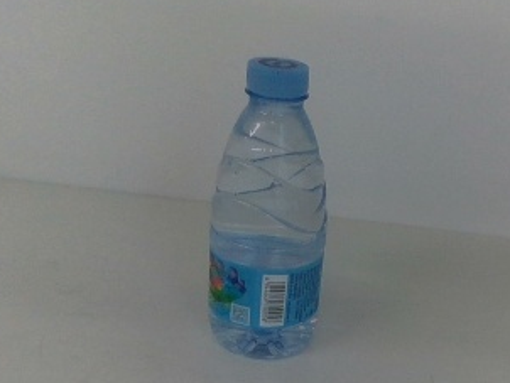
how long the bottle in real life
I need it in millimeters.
170
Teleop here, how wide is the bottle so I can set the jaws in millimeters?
64
